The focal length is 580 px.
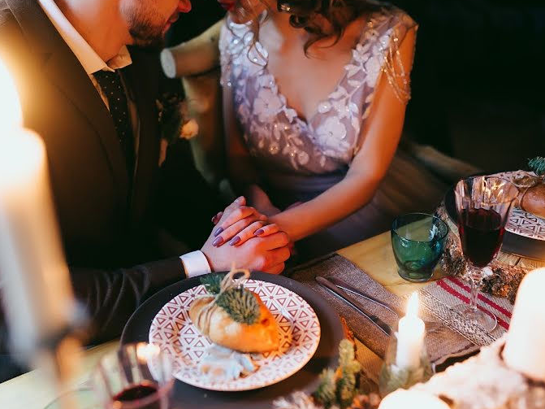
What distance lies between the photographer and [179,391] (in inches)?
38.8

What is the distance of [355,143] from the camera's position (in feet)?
6.68

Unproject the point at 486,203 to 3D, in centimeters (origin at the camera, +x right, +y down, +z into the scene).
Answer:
(45, 0, 126)

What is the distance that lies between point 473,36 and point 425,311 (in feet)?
15.3

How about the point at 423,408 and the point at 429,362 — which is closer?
the point at 423,408

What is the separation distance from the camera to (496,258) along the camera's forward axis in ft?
4.63

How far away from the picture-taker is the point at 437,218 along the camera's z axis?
1.40 meters

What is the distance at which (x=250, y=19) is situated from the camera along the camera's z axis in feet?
6.68

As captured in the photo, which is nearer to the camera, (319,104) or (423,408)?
(423,408)

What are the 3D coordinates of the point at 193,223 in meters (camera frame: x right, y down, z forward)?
(-0.31, 0.07, 2.32)

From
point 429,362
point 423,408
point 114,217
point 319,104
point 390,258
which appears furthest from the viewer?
point 319,104

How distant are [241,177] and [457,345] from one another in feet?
4.16

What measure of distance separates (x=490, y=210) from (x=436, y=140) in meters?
2.04

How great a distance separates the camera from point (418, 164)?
2.50 m

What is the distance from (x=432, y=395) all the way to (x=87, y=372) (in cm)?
63

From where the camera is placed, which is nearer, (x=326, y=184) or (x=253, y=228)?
(x=253, y=228)

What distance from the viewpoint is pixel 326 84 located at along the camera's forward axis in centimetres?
207

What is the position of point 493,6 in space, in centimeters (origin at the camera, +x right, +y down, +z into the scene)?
(198, -177, 535)

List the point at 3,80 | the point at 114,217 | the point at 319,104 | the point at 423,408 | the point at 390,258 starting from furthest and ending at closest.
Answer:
the point at 319,104 → the point at 114,217 → the point at 390,258 → the point at 423,408 → the point at 3,80

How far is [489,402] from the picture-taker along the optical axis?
80cm

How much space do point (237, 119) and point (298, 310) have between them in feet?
4.06

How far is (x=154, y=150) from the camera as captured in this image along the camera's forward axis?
71.2 inches
